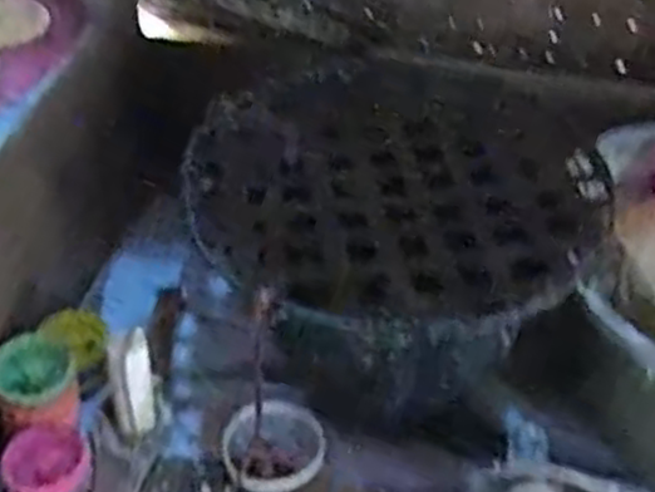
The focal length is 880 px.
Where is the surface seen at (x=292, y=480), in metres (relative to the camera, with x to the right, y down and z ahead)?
(-0.028, 0.196, 0.758)

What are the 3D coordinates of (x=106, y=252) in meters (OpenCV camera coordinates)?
(-0.234, 0.006, 0.964)

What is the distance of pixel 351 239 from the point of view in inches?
27.78

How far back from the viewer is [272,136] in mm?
789

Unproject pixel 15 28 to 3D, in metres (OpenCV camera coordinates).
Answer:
(-0.300, -0.211, 0.870)

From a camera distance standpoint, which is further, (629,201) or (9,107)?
(629,201)

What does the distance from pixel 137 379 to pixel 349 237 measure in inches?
8.28

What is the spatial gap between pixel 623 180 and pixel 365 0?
417 mm

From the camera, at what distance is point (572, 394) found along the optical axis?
0.819 meters

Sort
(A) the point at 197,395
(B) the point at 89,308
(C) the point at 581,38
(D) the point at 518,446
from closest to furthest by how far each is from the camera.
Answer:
(D) the point at 518,446 < (A) the point at 197,395 < (B) the point at 89,308 < (C) the point at 581,38

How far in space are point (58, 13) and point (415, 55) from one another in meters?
0.447

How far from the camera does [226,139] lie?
2.532 ft

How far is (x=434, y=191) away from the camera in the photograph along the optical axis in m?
0.751

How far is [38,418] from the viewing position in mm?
744

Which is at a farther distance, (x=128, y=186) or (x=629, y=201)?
(x=128, y=186)

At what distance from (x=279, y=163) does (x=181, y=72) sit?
0.934ft

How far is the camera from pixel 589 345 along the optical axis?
0.811 meters

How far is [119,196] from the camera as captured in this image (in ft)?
3.212

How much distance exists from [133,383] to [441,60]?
1.964 feet

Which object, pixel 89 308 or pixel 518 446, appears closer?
pixel 518 446

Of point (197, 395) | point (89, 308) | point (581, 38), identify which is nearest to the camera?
point (197, 395)

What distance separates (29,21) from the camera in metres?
0.882

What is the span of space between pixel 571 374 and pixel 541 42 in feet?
1.536
